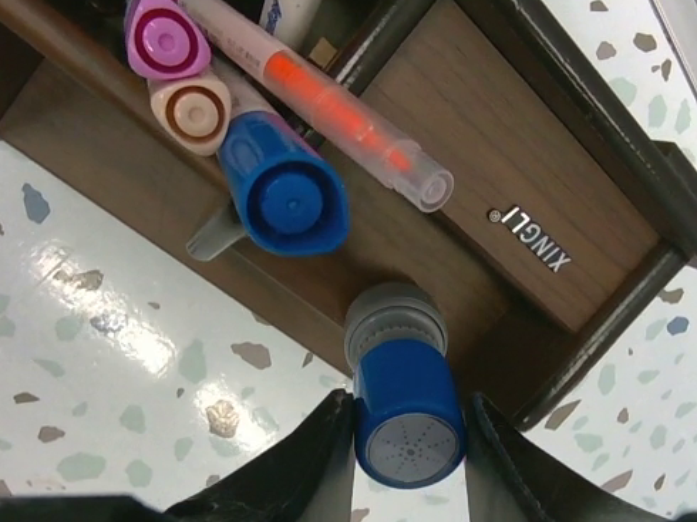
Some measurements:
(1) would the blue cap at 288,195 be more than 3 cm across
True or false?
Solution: false
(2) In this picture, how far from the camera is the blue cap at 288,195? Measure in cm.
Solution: ~8.0 cm
